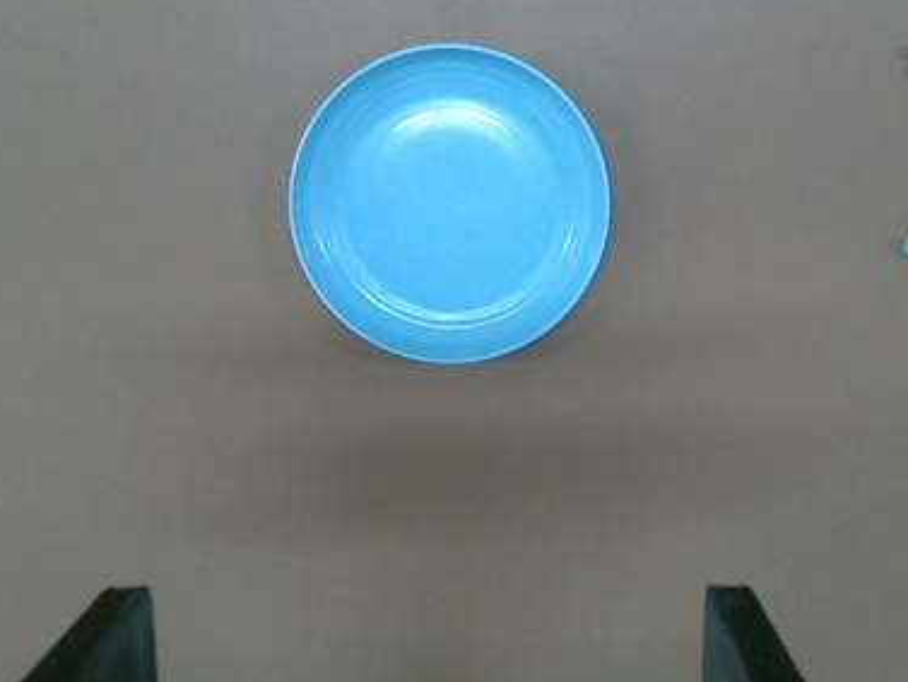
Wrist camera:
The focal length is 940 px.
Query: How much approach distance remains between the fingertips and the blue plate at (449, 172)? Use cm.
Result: 43.4
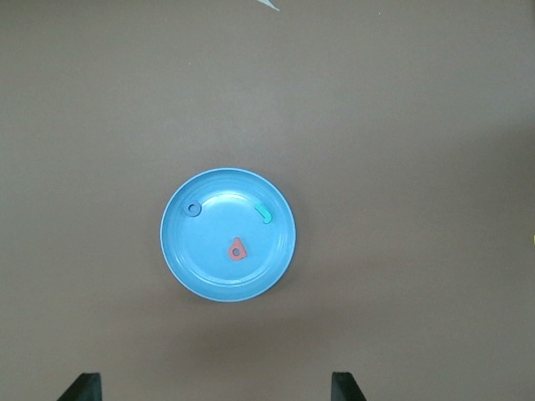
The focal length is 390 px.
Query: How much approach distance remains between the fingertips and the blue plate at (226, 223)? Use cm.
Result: 42.7
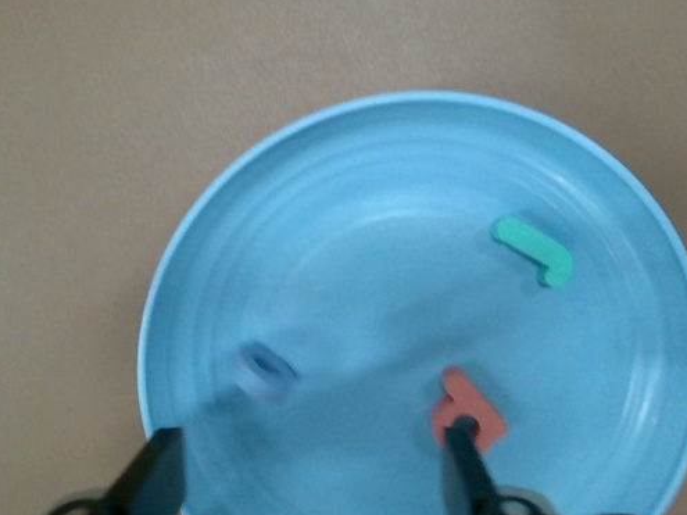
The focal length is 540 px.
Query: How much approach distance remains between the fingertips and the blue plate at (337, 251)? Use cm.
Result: 4.2
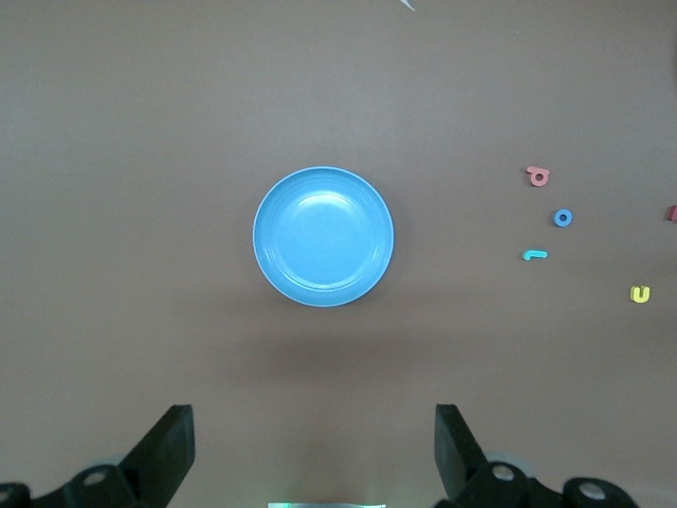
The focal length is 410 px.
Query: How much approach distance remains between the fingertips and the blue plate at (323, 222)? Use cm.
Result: 43.4
